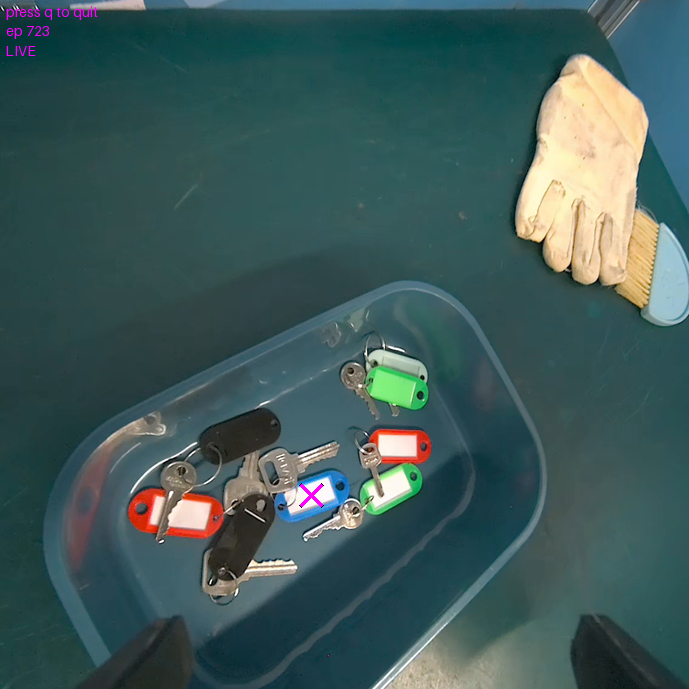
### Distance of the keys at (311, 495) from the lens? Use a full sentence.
The keys at (311, 495) has a depth from the camera of 25.7 cm.

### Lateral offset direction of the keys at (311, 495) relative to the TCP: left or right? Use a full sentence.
With the gripper as reference, the keys at (311, 495) sits to the left.

